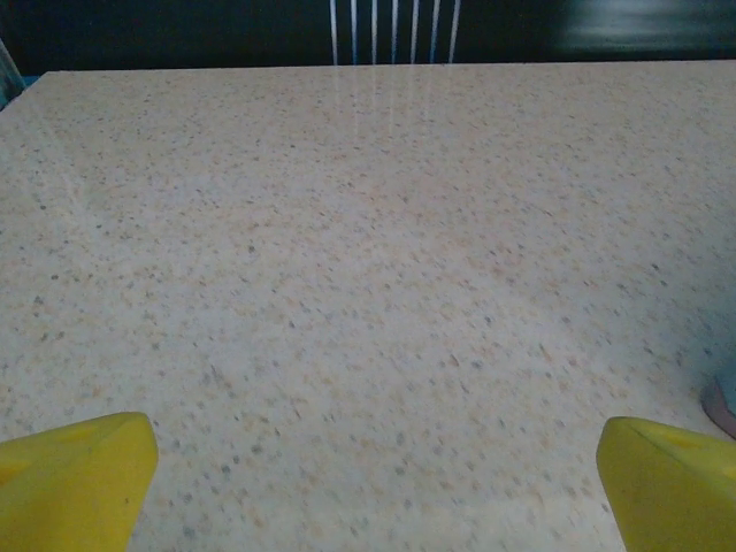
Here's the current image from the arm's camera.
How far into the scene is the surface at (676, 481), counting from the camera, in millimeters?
About 71 millimeters from the camera.
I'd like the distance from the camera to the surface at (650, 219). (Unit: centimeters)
Its depth is about 25.6 centimeters.
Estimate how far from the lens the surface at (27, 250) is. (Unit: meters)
Somewhere near 0.242 meters.
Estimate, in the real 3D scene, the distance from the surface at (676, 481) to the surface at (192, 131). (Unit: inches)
Best guess: 13.5 inches.
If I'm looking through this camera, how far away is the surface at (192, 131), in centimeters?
Close to 32.9 centimeters.
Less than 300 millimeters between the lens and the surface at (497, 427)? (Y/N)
Y.
